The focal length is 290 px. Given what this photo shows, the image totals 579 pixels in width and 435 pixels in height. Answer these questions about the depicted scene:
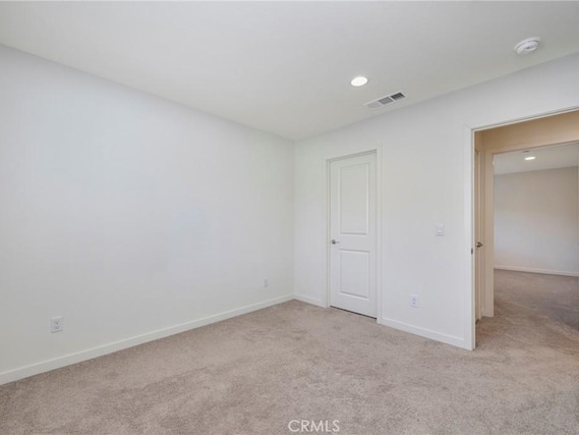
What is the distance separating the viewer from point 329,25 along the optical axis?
1.87 meters

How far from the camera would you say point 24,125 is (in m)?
2.07

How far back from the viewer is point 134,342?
2.66m

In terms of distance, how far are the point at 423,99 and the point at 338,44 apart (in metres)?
1.39

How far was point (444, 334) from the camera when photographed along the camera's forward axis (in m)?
2.87

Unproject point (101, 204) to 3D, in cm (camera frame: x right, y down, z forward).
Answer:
(-166, -12, 245)

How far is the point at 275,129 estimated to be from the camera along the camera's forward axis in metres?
3.88

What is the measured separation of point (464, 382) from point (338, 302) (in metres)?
1.89

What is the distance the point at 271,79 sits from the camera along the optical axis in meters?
2.53

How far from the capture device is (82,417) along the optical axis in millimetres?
1688

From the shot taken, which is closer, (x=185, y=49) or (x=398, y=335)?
(x=185, y=49)

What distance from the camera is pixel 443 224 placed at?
2.91 m

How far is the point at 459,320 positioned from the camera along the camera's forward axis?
109 inches

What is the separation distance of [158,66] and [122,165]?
93 centimetres

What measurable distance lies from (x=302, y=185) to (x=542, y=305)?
3.75m

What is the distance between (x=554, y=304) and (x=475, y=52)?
3.96 metres

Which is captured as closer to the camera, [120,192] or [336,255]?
[120,192]

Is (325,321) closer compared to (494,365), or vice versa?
(494,365)

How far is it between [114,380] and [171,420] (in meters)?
0.72

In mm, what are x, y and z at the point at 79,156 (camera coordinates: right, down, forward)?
(-1763, -513, 2322)

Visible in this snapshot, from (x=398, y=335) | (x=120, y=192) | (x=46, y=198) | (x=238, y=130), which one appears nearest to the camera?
(x=46, y=198)

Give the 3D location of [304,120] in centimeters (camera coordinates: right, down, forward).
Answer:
(18, -119, 353)

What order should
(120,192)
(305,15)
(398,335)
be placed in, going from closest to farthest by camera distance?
(305,15) < (120,192) < (398,335)
